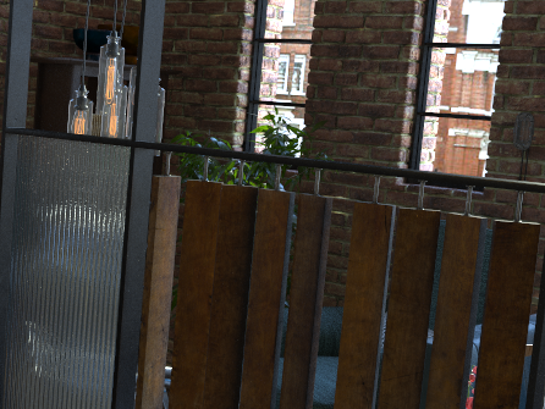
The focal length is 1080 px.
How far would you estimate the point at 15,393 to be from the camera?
2.06m

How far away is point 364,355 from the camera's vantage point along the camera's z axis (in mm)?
1610

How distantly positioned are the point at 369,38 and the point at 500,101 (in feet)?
2.28

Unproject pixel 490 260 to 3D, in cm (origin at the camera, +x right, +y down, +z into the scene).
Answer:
(29, 8, 149)

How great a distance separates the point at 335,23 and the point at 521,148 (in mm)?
1080

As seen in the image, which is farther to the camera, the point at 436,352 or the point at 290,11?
the point at 290,11

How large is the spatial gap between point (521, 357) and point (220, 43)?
13.6 ft

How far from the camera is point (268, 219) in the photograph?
1698mm

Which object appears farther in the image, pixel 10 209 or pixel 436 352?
pixel 10 209

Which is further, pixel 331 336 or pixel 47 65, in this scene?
pixel 47 65

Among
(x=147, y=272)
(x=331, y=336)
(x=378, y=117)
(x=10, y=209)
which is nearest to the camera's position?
(x=147, y=272)

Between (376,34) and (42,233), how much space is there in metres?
3.20

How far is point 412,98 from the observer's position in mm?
4973

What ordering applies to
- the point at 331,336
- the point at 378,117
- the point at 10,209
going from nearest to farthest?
the point at 10,209, the point at 331,336, the point at 378,117

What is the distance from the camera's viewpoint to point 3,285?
6.73 feet

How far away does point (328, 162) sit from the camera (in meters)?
1.62

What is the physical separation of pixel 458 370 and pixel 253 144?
4065mm

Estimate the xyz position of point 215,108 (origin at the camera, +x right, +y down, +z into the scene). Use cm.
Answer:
(-29, -49, 549)

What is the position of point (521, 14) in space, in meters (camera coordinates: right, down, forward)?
(1.02, -0.79, 4.61)

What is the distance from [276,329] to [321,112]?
3519 mm

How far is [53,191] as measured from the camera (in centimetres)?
199

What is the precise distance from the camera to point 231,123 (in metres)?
5.44

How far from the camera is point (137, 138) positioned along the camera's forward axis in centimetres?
183
